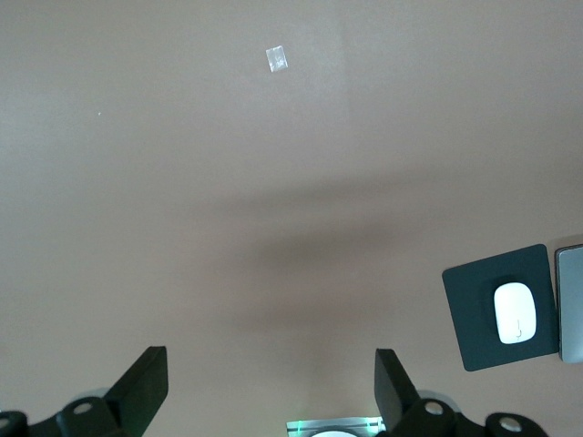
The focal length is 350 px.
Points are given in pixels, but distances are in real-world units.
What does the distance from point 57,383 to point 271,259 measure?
20.18 inches

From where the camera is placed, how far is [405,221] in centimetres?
54.9

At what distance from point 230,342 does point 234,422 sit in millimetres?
187

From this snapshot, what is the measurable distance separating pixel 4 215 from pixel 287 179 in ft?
1.589

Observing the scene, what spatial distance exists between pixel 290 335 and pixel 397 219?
0.274 meters

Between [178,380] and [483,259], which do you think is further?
[178,380]

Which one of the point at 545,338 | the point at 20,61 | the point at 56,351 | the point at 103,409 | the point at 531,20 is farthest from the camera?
the point at 56,351

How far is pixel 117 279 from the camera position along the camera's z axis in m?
0.613

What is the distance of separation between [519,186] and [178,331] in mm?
610

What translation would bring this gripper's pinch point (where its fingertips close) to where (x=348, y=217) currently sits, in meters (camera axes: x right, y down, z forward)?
(0.095, -0.071, 0.388)

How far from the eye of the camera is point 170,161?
0.545 metres

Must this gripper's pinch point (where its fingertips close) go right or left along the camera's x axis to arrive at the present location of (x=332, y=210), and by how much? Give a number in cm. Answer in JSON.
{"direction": "right", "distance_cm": 7.0}

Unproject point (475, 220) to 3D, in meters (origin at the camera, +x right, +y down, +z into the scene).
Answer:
(0.280, -0.003, 0.541)

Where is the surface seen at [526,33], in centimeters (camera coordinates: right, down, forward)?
(30.7, -25.0, 46.2)

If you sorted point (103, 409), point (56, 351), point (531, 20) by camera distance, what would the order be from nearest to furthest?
point (103, 409) → point (531, 20) → point (56, 351)

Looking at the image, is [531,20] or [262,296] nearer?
[531,20]

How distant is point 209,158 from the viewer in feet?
1.771

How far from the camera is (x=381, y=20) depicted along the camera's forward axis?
0.469 metres

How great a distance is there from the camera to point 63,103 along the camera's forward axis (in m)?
0.529

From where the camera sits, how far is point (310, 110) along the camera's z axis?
51.0cm

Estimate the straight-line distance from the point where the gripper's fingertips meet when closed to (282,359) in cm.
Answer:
50.9

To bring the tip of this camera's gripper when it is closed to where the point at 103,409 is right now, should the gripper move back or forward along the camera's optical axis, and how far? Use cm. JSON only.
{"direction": "back", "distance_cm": 6.0}

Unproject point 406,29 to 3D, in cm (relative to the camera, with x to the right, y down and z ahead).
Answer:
(15.1, -25.9, 47.0)

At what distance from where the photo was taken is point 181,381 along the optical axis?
66.9cm

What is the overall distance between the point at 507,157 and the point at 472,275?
19.0 centimetres

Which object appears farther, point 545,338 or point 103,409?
point 545,338

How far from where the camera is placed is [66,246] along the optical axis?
60.0cm
